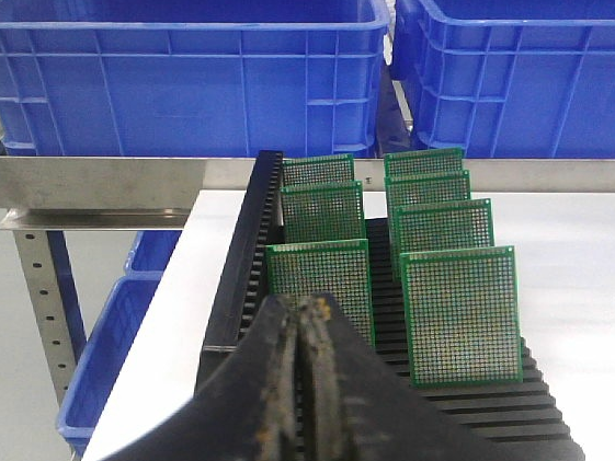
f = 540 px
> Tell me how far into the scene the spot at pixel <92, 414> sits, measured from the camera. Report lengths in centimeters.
85.7 centimeters
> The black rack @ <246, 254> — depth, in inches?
12.2 inches
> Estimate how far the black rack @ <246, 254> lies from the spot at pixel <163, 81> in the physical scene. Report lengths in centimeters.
29.9 centimeters
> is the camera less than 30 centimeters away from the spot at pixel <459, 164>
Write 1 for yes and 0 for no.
0
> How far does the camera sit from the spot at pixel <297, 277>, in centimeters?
31.7 centimeters
